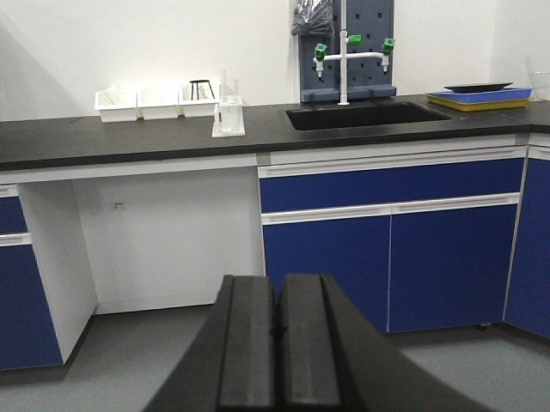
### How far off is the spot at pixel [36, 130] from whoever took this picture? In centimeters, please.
Approx. 155.0 cm

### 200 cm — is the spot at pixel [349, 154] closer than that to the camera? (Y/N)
Y

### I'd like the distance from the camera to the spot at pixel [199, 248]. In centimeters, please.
Approx. 167.1 cm

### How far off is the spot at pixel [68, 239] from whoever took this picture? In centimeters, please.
Approx. 148.2 cm

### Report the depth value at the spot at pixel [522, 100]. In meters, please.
Approx. 1.449 m

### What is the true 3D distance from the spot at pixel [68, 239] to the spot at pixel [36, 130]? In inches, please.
Approx. 16.4 in

